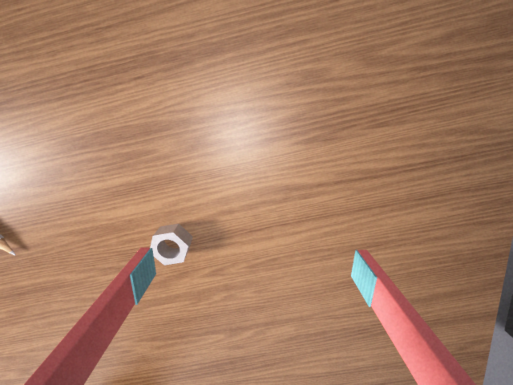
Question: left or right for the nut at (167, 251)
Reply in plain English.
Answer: It's left for the nut at (167, 251).

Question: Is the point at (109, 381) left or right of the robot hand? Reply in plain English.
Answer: Easy: left.

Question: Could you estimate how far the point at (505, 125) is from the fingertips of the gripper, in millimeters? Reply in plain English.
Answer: Something like 234 millimetres.

